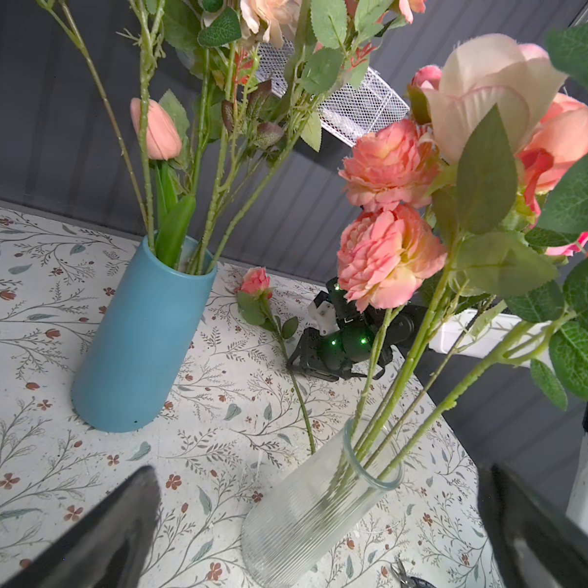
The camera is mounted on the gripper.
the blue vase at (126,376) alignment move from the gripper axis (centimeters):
left 19.2 and down 12.9
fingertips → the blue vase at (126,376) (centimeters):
30.7
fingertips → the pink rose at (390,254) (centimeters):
14.5
